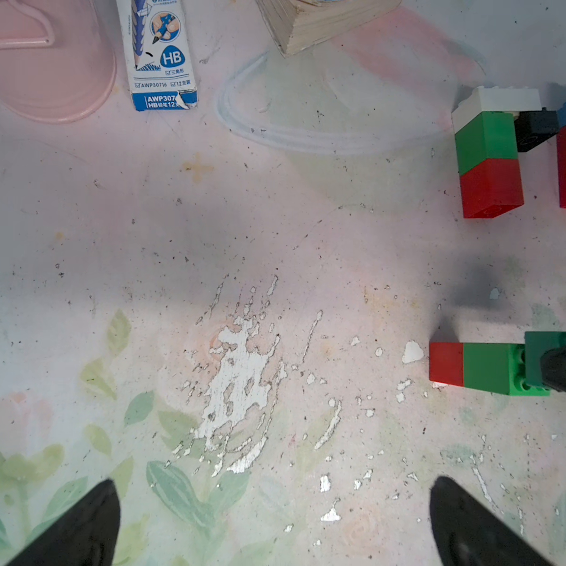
To avoid crossing, the arm entering from the image's left edge should take which object, the pink cup @ (x=34, y=45) or the book @ (x=304, y=22)? The pink cup.
Which way should the wrist shift in the image, right or left, to go from hovering above the book @ (x=304, y=22) to hovering above the pink cup @ (x=34, y=45)? Left.
